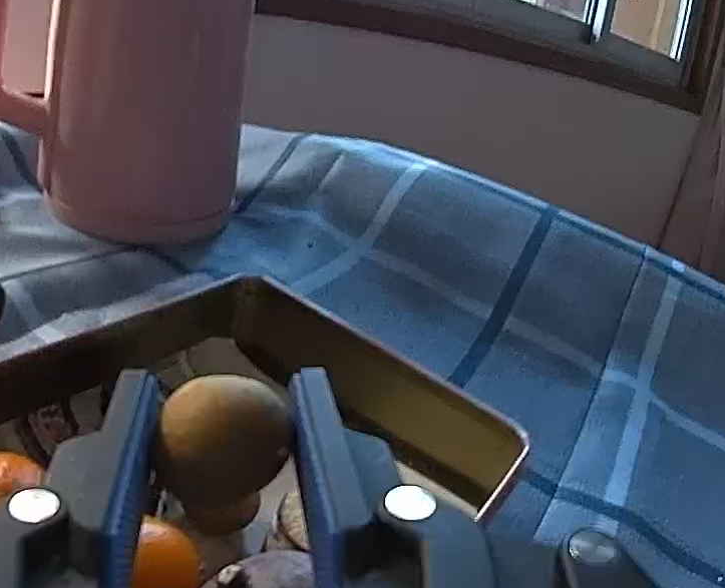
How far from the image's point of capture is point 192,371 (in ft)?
0.880

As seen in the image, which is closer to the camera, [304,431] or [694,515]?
[304,431]

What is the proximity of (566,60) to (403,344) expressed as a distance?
1494 mm

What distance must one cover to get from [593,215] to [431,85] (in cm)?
90.8

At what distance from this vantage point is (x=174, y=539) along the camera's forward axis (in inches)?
6.43

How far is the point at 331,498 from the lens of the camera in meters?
0.083

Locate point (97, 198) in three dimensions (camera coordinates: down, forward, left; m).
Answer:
(-0.058, 0.352, 0.163)

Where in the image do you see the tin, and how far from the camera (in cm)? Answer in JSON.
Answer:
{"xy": [388, 373], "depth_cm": 25.2}

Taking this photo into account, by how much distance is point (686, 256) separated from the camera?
2233 millimetres

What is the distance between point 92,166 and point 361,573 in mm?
338

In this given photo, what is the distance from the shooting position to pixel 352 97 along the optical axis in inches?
50.25

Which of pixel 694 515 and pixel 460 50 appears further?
pixel 460 50

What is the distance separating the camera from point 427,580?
0.069 m

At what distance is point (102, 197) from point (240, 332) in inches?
5.63

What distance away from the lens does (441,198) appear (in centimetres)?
43.0

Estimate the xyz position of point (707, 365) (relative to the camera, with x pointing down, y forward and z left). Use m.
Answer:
(0.050, 0.352, -0.227)

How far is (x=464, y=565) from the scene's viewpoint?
0.071 meters

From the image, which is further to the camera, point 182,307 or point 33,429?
point 182,307

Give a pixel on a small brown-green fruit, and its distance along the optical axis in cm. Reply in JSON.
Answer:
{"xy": [223, 439], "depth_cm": 10.1}
